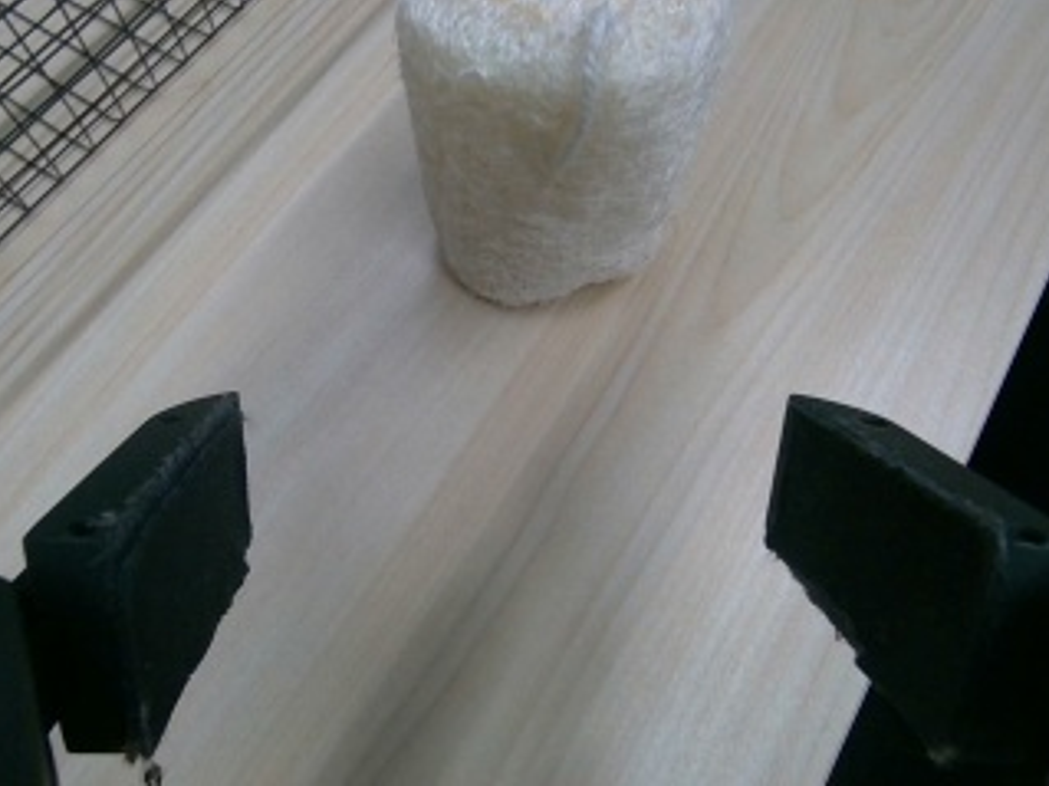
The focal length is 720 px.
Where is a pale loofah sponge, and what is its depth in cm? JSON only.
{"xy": [557, 83], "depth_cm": 11.6}
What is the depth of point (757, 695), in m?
0.159
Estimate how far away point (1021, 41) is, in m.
0.221
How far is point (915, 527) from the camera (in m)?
0.073
